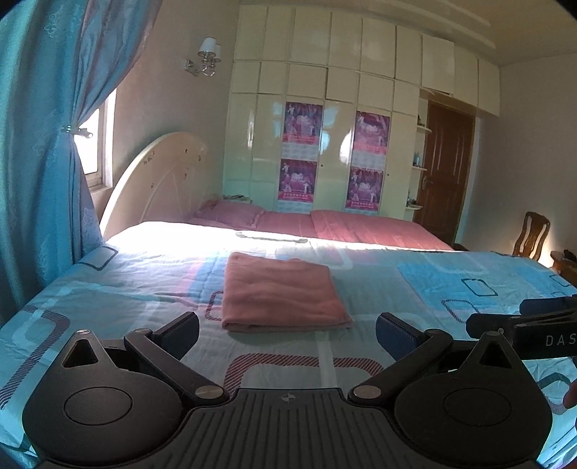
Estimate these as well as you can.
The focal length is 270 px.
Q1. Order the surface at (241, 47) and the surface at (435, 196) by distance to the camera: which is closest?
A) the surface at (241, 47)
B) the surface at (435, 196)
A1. A

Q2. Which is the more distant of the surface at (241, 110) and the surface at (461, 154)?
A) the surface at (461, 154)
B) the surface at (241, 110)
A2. A

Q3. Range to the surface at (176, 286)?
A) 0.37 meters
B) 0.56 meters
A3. B

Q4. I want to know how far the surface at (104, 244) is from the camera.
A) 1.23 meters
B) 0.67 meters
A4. B

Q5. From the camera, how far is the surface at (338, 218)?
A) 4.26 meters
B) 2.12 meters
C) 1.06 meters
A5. B

